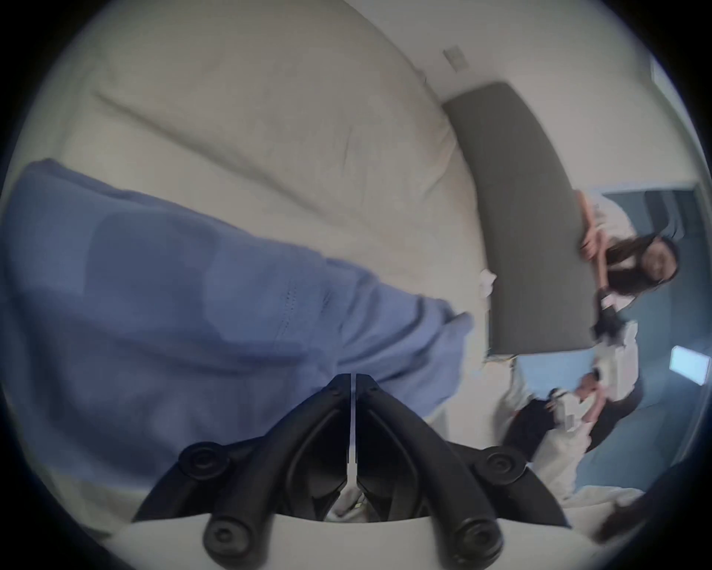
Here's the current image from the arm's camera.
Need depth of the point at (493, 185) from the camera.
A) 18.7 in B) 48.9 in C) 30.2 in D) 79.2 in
C) 30.2 in
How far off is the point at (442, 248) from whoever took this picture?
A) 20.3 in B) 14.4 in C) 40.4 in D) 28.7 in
B) 14.4 in
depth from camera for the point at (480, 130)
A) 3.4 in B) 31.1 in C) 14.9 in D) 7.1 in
B) 31.1 in
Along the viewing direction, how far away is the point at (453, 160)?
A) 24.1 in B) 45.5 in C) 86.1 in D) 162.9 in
A) 24.1 in
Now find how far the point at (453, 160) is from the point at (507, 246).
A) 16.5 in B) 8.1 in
A) 16.5 in
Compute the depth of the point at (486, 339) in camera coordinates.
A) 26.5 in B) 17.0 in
A) 26.5 in
